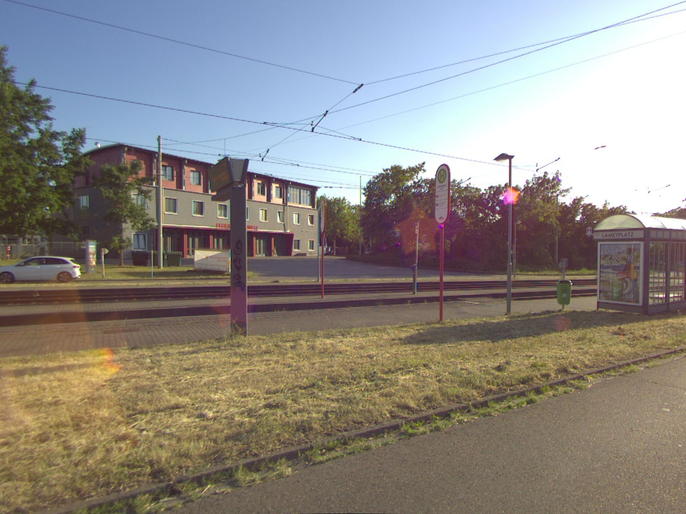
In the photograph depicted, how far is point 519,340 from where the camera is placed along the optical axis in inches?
300

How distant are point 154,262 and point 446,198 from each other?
112 feet

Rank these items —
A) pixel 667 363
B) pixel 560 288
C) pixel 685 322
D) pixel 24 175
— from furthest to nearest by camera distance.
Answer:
pixel 24 175 → pixel 560 288 → pixel 685 322 → pixel 667 363

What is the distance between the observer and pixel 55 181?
34.8 metres

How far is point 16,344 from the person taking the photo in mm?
7261

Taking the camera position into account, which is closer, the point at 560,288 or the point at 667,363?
the point at 667,363

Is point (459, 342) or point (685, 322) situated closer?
point (459, 342)

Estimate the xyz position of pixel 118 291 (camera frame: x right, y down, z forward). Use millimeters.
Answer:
(-9508, 1387, 17993)

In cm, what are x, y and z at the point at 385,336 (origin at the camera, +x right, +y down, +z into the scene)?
(83, 147, 815)

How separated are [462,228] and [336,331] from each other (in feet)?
165

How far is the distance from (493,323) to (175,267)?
3147 cm

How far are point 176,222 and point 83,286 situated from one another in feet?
117

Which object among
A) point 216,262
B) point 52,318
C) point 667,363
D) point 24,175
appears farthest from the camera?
point 216,262

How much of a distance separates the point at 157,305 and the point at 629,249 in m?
14.2

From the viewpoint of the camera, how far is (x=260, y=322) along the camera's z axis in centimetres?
973

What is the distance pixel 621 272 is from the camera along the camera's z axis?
42.3 ft

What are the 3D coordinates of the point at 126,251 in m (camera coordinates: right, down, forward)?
(-23.77, -0.57, 46.70)

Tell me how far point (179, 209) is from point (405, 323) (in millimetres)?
48177

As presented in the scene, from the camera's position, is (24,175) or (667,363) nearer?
(667,363)

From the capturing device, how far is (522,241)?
2281 inches

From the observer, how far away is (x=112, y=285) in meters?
18.6

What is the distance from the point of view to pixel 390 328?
896 cm

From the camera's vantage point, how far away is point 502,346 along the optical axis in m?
6.95
